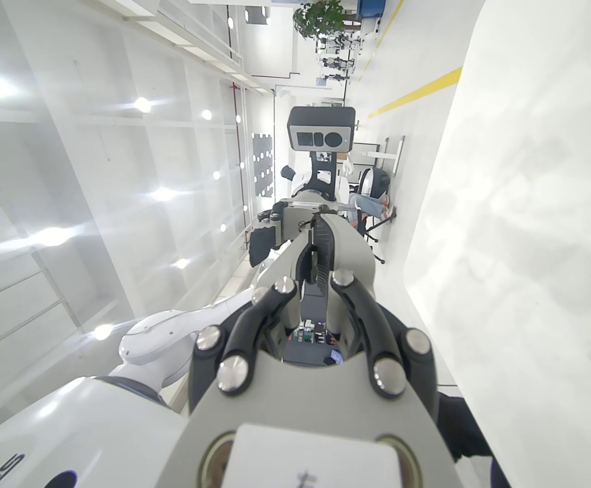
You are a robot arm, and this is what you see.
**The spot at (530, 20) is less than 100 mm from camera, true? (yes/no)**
No.

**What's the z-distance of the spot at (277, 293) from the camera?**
Around 85 mm.

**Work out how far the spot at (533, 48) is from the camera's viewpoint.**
Around 254 mm.

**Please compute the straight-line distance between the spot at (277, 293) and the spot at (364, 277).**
Around 44 mm.

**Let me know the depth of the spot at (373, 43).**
Around 4661 mm.

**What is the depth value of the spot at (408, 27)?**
Around 2671 mm.

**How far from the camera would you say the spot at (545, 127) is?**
Around 232 mm.

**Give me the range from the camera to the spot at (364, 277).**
Around 102 mm.

